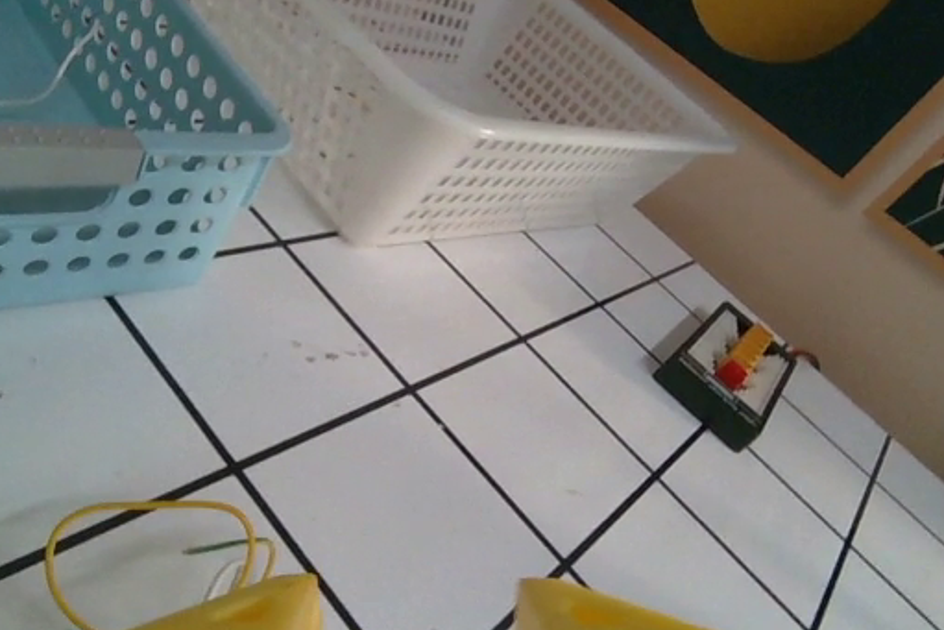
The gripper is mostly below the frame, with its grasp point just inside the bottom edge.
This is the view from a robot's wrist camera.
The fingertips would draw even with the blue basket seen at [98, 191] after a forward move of 164 millimeters.
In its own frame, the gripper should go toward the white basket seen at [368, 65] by 18 millimeters to the left and 43 millimeters up.
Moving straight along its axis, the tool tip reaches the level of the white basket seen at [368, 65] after 250 millimeters.
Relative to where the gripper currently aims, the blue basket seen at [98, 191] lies 101 millimeters to the left and 13 millimeters up.
